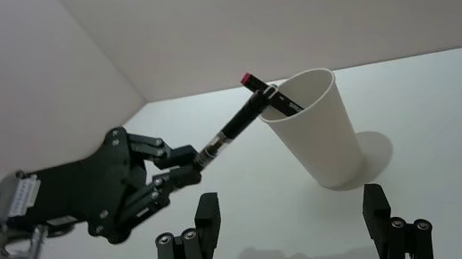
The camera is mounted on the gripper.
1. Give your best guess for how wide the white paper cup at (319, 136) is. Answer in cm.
7.0 cm
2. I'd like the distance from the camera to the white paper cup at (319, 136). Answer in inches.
13.6 in
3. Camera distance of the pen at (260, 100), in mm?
232 mm
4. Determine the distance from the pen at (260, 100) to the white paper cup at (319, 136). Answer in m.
0.129 m
